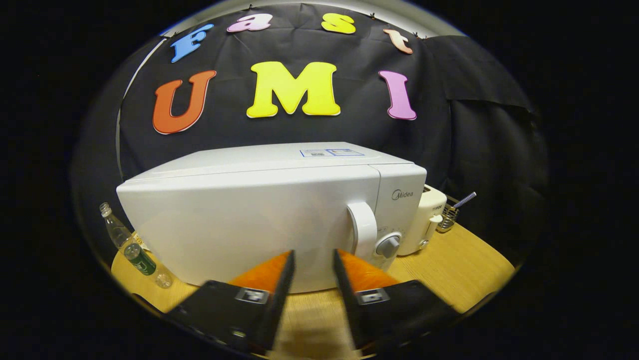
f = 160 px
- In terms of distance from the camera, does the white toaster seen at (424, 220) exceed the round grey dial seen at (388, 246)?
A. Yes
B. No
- A
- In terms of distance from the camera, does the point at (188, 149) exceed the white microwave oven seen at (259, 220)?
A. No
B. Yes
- B
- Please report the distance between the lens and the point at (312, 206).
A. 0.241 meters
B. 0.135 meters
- B
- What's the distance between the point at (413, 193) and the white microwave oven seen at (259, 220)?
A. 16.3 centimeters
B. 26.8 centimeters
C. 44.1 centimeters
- A
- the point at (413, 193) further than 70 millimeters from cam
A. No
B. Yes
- B
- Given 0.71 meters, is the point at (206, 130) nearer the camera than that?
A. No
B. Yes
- B
